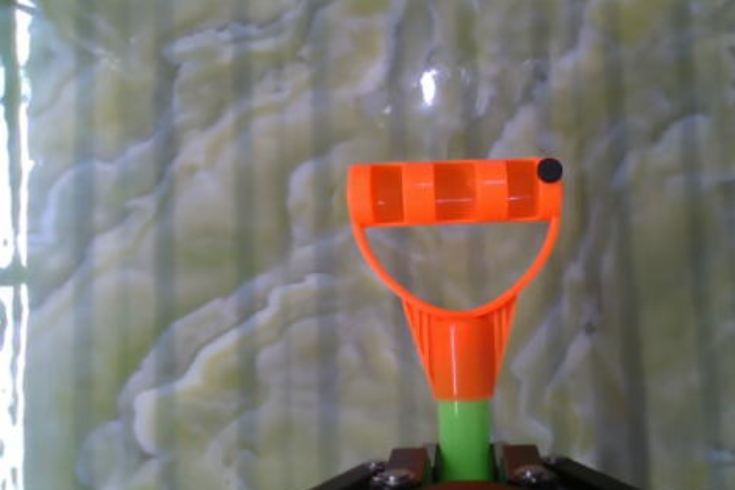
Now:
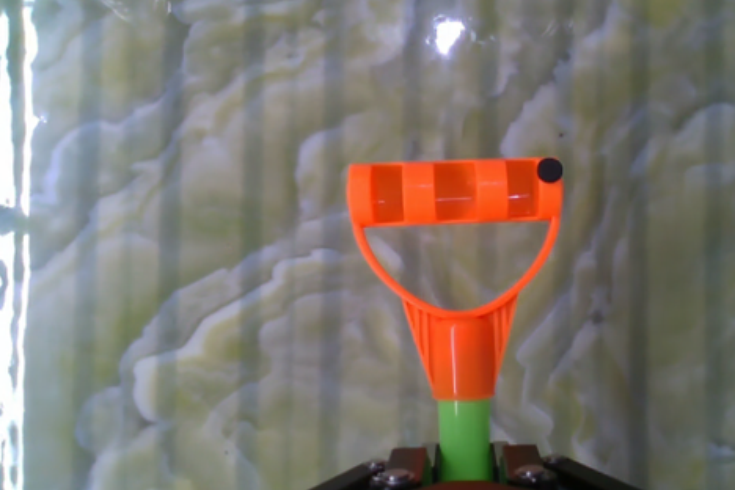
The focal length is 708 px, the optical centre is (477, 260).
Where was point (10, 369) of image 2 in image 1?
[10, 409]
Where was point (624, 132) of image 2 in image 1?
[604, 147]
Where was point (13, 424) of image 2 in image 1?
[14, 464]
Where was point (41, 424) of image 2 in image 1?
[41, 463]
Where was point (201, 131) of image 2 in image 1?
[194, 165]
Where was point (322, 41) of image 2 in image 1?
[308, 75]
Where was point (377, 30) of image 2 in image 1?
[360, 61]
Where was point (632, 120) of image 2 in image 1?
[610, 134]
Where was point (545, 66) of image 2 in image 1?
[524, 88]
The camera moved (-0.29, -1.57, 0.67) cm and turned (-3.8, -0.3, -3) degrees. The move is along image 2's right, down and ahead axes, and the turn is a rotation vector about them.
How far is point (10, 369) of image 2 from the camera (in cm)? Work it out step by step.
Same point in image 1: (10, 409)
Lens distortion: small
Corrected for the turn = (10, 409) rotated by (3.8, 0.3, 3) degrees = (14, 336)
Disparity in y = 336 - 369 = -33 px
Pixels from centre = 336 - 260 = 76 px
Depth = (focal length × move down - pixels from centre × move ahead) / disparity = (708 × (-1.57) - 76 × 0.67) / (-33) = (-1111.56 - 50.92) / (-33) = -1162.48 / (-33) = 35.2 cm
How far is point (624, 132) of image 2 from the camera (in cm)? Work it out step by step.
Same point in image 1: (604, 147)
Lens distortion: small
Corrected for the turn = (604, 147) rotated by (3.8, 0.3, 3) degrees = (617, 105)
Disparity in y = 105 - 132 = -27 px
Pixels from centre = 105 - 260 = -155 px
Depth = (focal length × move down - pixels from centre × move ahead) / disparity = (708 × (-1.57) - (-155) × 0.67) / (-27) = (-1111.56 - (-103.85)) / (-27) = -1007.71 / (-27) = 37.3 cm
